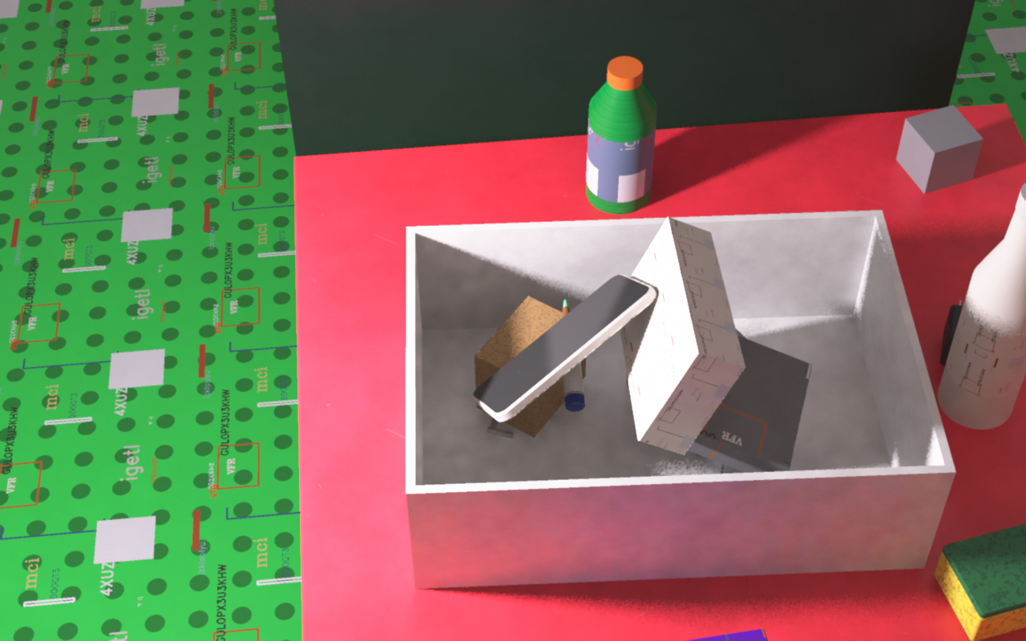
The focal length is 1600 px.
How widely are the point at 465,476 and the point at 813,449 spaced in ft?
0.905

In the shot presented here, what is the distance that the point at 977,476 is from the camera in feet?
4.113

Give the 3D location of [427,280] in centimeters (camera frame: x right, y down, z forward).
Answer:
(-7.0, -3.3, 131.0)

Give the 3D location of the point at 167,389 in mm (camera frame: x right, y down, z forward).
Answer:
(-468, 94, 2172)

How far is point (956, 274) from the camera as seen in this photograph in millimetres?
1399

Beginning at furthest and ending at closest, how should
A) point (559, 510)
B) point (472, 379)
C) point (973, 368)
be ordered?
point (472, 379)
point (973, 368)
point (559, 510)

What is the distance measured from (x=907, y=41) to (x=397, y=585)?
33.27 inches

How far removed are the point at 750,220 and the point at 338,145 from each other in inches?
22.51

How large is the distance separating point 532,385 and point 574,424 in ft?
0.460

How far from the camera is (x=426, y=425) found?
1.288 meters

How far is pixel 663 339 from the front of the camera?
1139mm

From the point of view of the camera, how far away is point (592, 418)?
50.83 inches

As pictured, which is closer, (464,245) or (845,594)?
(845,594)

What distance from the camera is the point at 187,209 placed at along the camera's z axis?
2.406 metres

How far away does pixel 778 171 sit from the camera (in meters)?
1.489

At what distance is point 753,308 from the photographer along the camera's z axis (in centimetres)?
135.4

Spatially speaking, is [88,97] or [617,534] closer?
[617,534]
